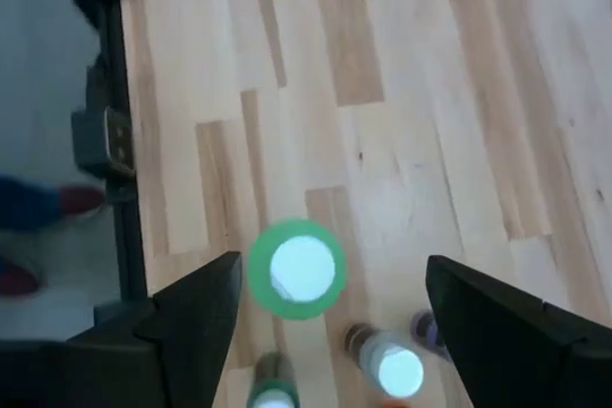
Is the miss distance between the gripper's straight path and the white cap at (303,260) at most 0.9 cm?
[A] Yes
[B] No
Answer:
B
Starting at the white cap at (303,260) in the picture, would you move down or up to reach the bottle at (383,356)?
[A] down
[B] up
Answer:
A
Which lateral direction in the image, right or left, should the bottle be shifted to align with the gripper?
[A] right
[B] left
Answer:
B
